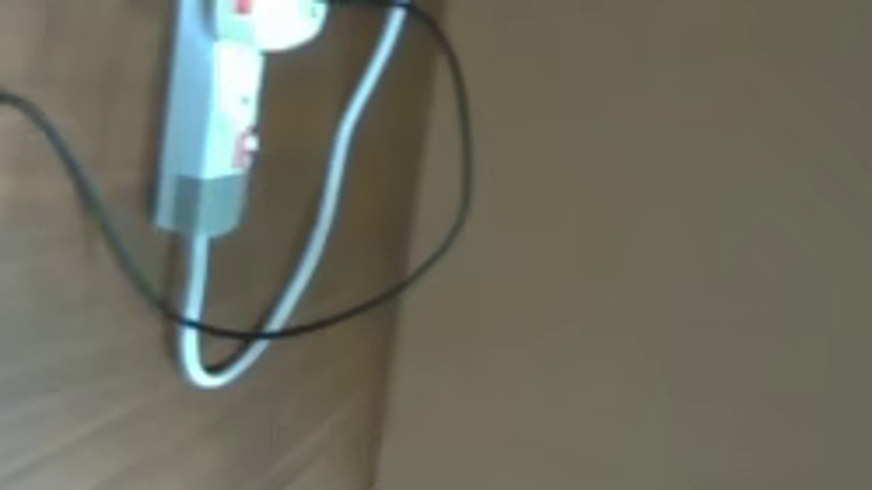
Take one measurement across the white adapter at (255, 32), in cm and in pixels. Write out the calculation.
True span ≈ 6.4 cm
Edges: (177, 24), (310, 38)
Span in pixels = sqrt((310 - 177)^2 + (38 - 24)^2) = 134 px
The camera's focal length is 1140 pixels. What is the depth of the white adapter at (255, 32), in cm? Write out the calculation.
Distance from the camera = focal length * true span / span in pixels = 1140 * 6.4 / 134 = 54.4 cm
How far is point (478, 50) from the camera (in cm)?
93.6
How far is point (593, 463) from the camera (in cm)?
97.0
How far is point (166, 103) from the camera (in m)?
0.556
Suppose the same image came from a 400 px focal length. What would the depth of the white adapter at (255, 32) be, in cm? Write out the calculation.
Distance from the camera = focal length * true span / span in pixels = 400 * 6.4 / 134 = 19.1 cm
